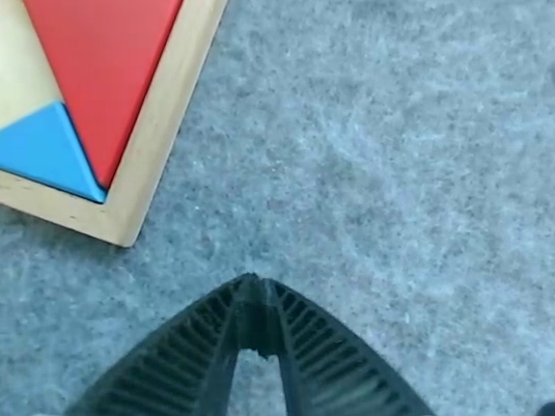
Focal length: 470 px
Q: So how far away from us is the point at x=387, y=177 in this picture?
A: 13.7 cm
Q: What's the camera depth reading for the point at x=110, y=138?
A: 13.6 cm
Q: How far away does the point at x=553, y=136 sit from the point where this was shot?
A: 13.5 cm
